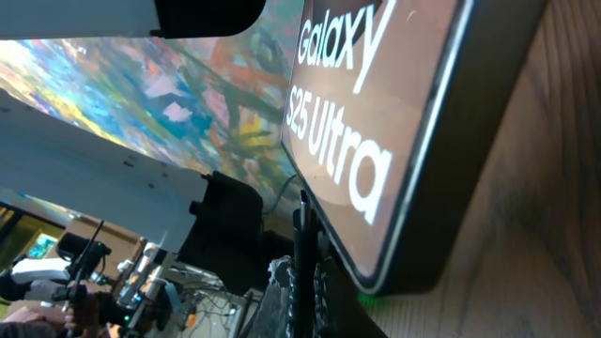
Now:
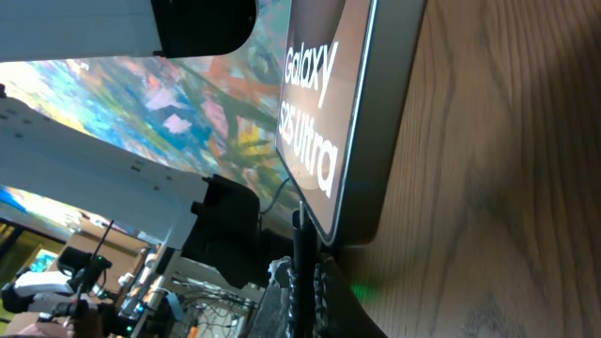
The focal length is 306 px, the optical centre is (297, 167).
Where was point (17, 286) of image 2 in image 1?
[14, 273]
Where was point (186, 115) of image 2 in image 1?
[186, 103]
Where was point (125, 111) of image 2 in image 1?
[124, 98]
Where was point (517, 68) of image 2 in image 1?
[556, 62]
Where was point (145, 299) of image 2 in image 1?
[143, 288]
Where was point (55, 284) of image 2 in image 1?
[54, 271]
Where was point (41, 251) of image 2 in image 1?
[41, 235]
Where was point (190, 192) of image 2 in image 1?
[188, 191]
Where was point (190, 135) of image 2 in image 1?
[190, 124]
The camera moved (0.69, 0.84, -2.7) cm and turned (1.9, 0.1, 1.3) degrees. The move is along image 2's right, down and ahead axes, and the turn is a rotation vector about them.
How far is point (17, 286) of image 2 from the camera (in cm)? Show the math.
Same point in image 1: (14, 273)
Lens distortion: small
Corrected for the turn = (14, 273) rotated by (-1.9, -0.1, -1.3) degrees = (12, 291)
Disparity in x = 12 - 17 = -5 px, too small to triangulate
Depth by eye ≈ 103.1 cm
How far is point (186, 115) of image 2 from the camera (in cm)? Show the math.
Same point in image 1: (186, 103)
Lens distortion: small
Corrected for the turn = (186, 103) rotated by (-1.9, -0.1, -1.3) degrees = (185, 116)
Disparity in x = 185 - 186 = -1 px, too small to triangulate
Depth by eye ≈ 117.6 cm
